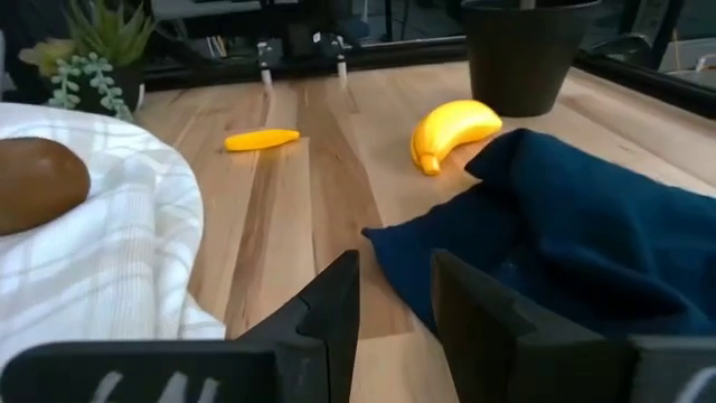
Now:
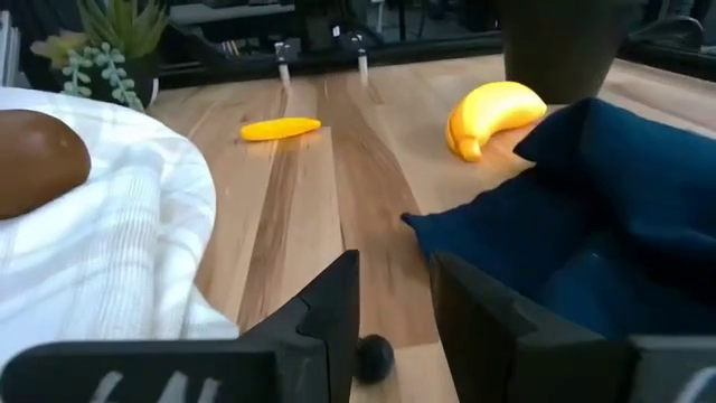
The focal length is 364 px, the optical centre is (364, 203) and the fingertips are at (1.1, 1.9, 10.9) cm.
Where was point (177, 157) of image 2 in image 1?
[166, 168]
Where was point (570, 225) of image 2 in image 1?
[500, 239]
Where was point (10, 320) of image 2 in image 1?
[36, 326]
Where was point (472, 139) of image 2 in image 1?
[431, 155]
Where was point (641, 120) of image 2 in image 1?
[564, 147]
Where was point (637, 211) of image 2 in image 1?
[546, 231]
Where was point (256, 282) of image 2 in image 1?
[239, 289]
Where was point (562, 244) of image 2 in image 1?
[492, 255]
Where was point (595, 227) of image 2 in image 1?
[519, 241]
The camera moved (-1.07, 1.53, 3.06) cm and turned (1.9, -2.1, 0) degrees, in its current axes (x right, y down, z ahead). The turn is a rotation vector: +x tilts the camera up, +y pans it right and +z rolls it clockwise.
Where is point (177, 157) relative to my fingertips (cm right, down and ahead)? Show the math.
Match in image 1: (166, 168)
Lens distortion: small
Without the rotation = (166, 168) rotated by (-1.9, 2.1, 0) degrees = (183, 181)
Disparity in y = 181 − 157 = 24 px
Pixels from centre = 181 − 203 = -22 px
Depth = (focal length × move down − pixels from centre × move ahead) / disparity = (364 × 1.53 − (-22) × 3.06) / 24 = (556.92 − (-67.32)) / 24 = 624.24 / 24 = 26.0 cm
Right of the camera = (x − centre x) × depth / focal length = (177 − 364) × 26.0 / 364 = -13.4 cm
Down from the camera = (y − centre y) × depth / focal length = (157 − 203) × 26.0 / 364 = -3.3 cm
Offset = (right, down, depth) − fingertips = (-13.4, -3.3, 26.0) − (1.1, 1.9, 10.9) = (-14.5, -5.2, 15.1) cm
Is that point where the fingertips would close? no
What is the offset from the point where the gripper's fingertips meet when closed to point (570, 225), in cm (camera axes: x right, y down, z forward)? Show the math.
Match in image 1: (500, 239)
Lens distortion: small
Without the rotation = (500, 239) rotated by (-1.9, 2.1, 0) degrees = (516, 252)
Disparity in x = 516 − 570 = -54 px
Pixels from centre = 516 − 364 = 152 px
Depth = (focal length × move right − pixels from centre × move ahead) / disparity = (364 × (-1.07) − 152 × 3.06) / (-54) = (-389.48 − 465.12) / (-54) = -854.6 / (-54) = 15.8 cm
Right of the camera = (x − centre x) × depth / focal length = (570 − 364) × 15.8 / 364 = 8.9 cm
Down from the camera = (y − centre y) × depth / focal length = (225 − 203) × 15.8 / 364 = 1.0 cm
Offset = (right, down, depth) − fingertips = (8.9, 1.0, 15.8) − (1.1, 1.9, 10.9) = (7.8, -0.9, 4.9) cm
Is that point where the fingertips would close? no
